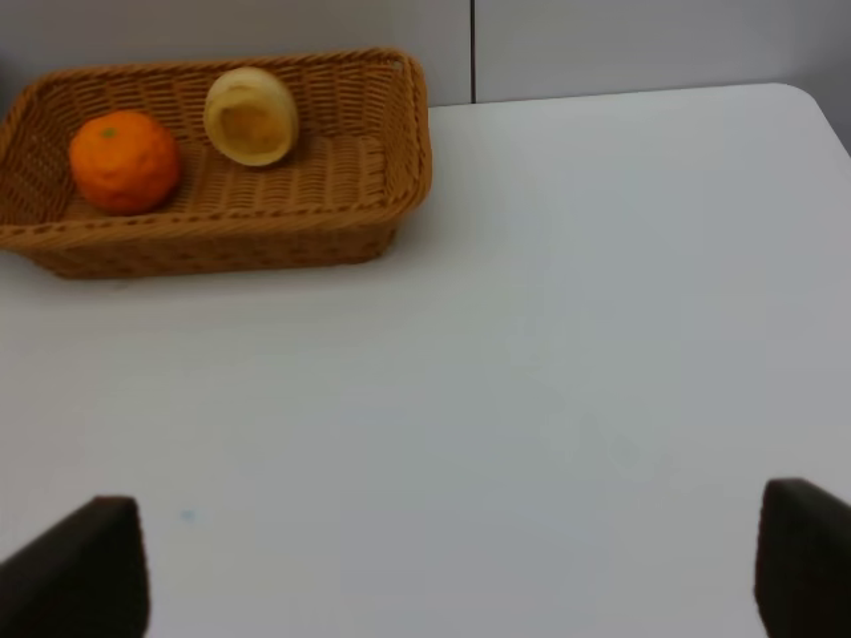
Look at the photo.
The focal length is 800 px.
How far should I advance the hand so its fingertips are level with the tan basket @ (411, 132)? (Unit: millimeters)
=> 449mm
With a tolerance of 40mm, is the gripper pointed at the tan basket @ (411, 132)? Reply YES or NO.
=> YES
